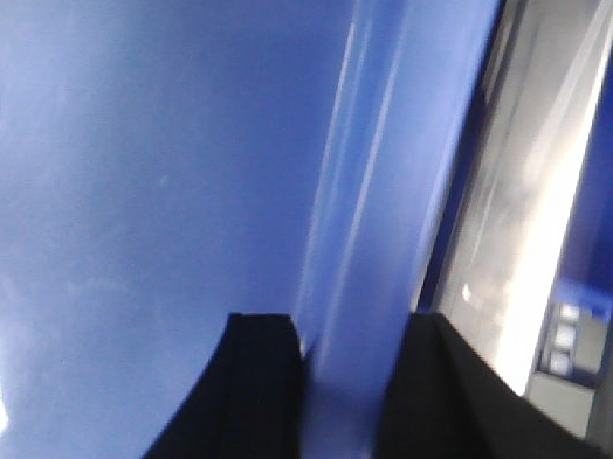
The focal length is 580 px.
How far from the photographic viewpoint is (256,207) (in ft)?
0.58

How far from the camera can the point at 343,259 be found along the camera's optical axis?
100 mm

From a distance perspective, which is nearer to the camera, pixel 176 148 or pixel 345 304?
pixel 345 304

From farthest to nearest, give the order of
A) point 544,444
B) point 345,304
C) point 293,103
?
point 293,103 > point 345,304 > point 544,444

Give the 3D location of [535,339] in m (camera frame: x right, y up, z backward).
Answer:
(0.078, -0.037, -0.196)

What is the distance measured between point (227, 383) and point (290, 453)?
1.5cm

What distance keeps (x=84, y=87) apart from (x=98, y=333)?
74 mm

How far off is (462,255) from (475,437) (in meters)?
0.13

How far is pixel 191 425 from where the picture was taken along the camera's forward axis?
0.08m

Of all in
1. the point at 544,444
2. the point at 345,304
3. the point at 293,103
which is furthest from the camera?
the point at 293,103

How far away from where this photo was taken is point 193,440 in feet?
0.25

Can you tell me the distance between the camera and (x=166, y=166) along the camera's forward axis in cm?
17.5

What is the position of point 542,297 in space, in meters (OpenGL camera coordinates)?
(0.080, -0.023, -0.196)

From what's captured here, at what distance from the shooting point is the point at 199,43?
17.1 cm

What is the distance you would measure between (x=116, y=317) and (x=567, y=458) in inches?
5.63

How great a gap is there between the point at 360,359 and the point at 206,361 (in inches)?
3.86

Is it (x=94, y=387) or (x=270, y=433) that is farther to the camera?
(x=94, y=387)

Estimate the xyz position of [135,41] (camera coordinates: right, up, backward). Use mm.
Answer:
(-50, 56, -170)

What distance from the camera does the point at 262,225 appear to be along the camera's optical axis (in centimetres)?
17.7

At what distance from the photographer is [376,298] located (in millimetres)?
97

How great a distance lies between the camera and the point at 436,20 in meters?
0.09

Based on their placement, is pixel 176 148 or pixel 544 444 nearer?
pixel 544 444
